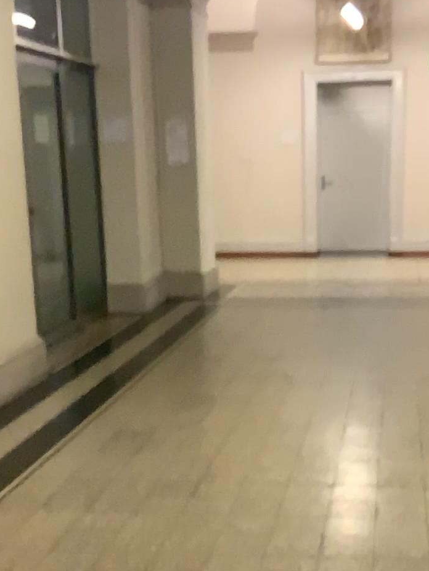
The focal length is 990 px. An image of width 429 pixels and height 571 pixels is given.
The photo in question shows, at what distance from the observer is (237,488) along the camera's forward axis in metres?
4.24

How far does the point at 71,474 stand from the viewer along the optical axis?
4511 mm

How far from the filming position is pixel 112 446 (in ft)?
16.1

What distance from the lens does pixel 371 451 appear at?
4.65 m
